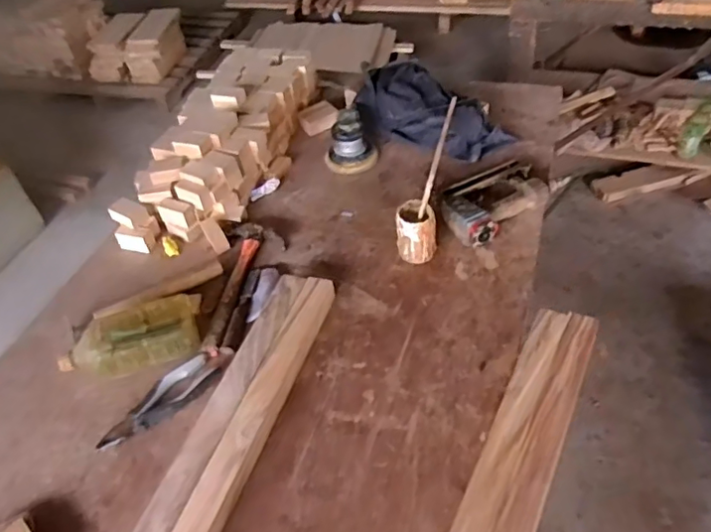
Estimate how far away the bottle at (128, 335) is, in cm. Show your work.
Endpoints: (58, 359), (197, 322)
Actual span ≈ 23.0 cm
Span in pixels = √((197 - 58)² + (359 - 322)²) = 144 px
Focal length ≈ 570 px
Depth = focal length · actual span / span in pixels = 570 · 23.0 / 144 = 91.0 cm
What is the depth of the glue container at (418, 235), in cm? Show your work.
Endpoints: (413, 199), (417, 265)
Actual span ≈ 11.8 cm
Span in pixels = √((417 - 413)² + (265 - 199)²) = 66 px
Depth = focal length · actual span / span in pixels = 570 · 11.8 / 66 = 101.9 cm
